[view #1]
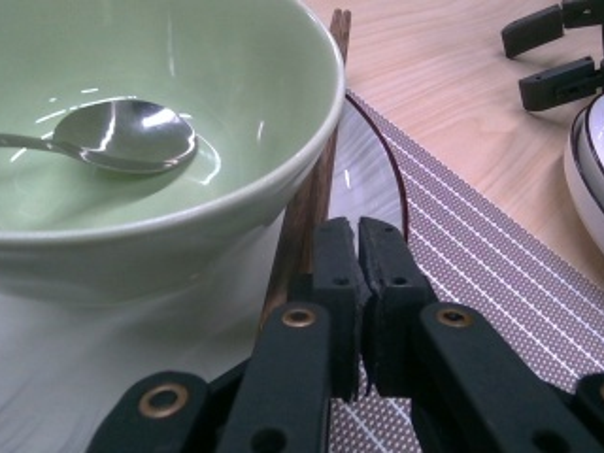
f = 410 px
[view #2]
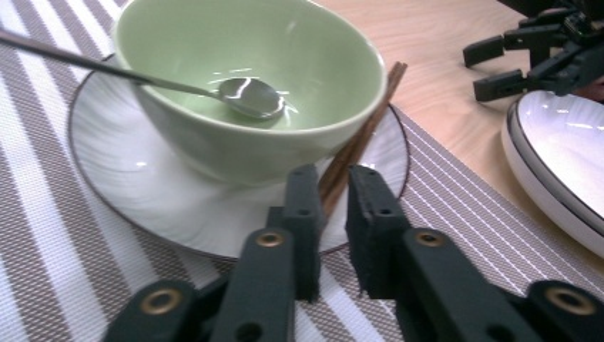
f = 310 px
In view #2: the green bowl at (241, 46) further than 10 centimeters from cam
yes
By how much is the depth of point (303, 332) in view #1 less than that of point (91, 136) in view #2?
8.1 centimeters
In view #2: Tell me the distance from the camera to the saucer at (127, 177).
roughly 15.2 centimeters
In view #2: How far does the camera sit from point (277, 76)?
roughly 20.7 centimeters
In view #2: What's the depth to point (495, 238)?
roughly 20.0 centimeters
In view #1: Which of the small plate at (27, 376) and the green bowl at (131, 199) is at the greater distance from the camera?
the green bowl
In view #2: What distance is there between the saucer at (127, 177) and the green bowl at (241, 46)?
roughly 10.3 centimeters
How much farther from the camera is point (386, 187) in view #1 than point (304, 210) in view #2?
7.2 centimeters
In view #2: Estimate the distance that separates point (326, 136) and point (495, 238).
roughly 16.1 centimeters
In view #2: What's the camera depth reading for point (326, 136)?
roughly 10.4 centimeters
